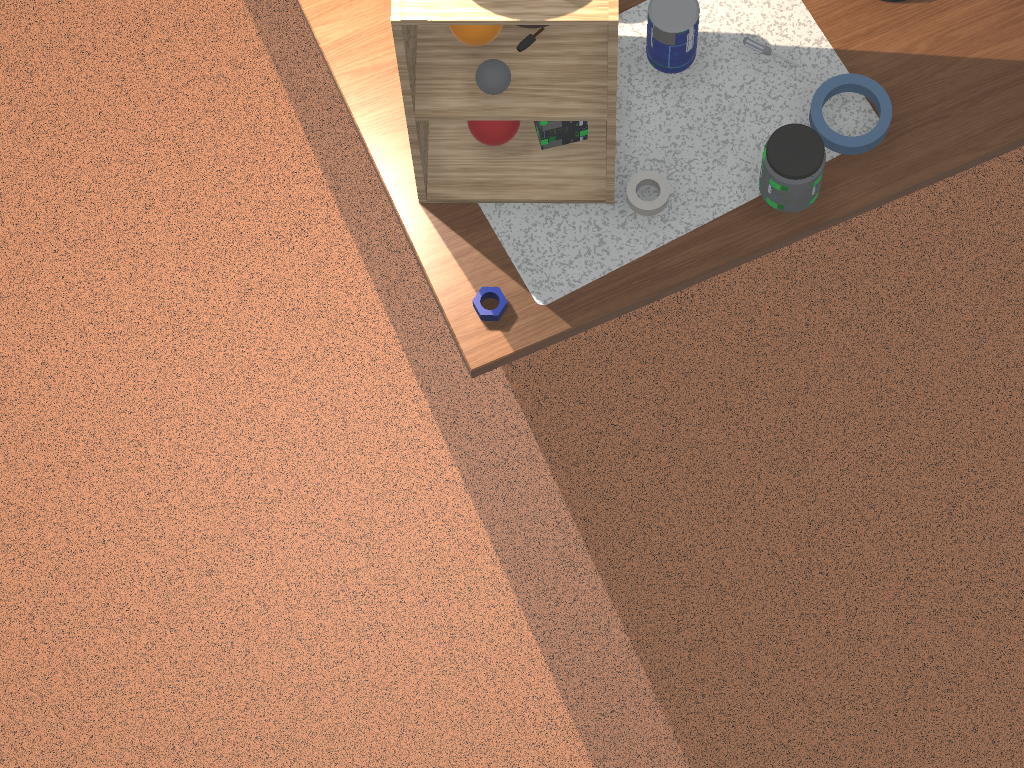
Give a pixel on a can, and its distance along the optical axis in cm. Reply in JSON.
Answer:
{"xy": [672, 34], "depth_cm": 321.7}

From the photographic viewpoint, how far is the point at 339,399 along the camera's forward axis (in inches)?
162.97

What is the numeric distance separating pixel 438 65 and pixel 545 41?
133mm

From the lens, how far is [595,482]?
407.8 cm

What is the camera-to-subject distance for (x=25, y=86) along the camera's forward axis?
14.278 ft

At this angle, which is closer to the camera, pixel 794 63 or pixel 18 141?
pixel 794 63

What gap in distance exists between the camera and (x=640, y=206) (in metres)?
3.240

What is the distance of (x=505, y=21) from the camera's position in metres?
2.806

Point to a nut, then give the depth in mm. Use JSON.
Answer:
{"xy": [490, 294], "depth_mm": 3213}

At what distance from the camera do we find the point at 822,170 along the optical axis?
317.3 centimetres

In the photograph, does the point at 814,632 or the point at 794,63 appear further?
the point at 814,632

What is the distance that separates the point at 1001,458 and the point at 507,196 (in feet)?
3.911

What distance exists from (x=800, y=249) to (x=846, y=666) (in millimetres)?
711

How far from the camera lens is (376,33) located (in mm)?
3358

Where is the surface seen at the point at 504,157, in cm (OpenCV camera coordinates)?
(-1.0, -29.3, 327.8)

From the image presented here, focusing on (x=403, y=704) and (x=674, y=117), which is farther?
(x=403, y=704)

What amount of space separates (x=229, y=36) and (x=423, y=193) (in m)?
1.244

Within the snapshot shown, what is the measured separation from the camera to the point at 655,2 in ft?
10.578

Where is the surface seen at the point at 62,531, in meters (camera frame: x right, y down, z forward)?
(-0.724, 0.238, 4.076)
